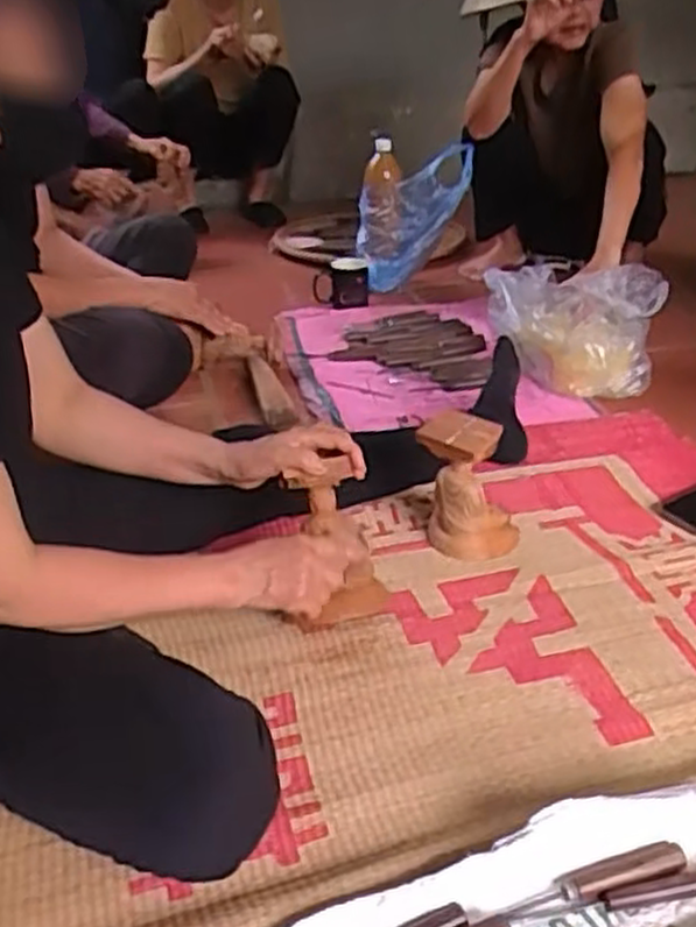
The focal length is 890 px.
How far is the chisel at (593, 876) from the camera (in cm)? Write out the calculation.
Edge pixels: (503, 916), (682, 848)
Actual size ≈ 15.0 cm
Size in the image = √((682 - 503)² + (916 - 848)²) = 191 px
Distance from the camera = focal length · actual size / size in the image = 890 · 15.0 / 191 = 69.9 cm
